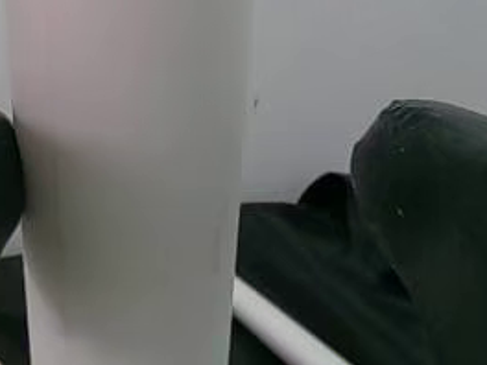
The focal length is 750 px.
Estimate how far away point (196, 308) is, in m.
0.102
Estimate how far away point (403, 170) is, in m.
0.088
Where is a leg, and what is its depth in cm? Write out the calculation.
Position in the image: (124, 28)
Edges: (13, 99), (248, 99)
Apparent span = 248 - 13 = 235 px
Real span ≈ 3.0 cm
Depth = focal length * real span / apparent span = 750 * 3.0 / 235 = 9.6 cm
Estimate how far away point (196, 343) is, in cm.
10.4
